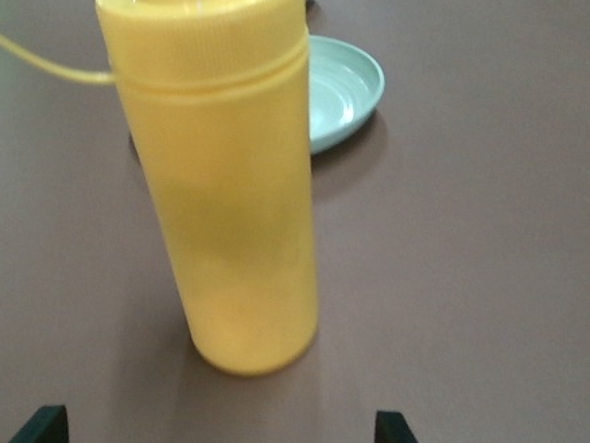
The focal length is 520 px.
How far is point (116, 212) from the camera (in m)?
0.345
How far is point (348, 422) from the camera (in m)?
0.218
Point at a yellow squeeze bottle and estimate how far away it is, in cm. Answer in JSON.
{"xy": [201, 18], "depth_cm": 13.0}
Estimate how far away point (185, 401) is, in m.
0.234
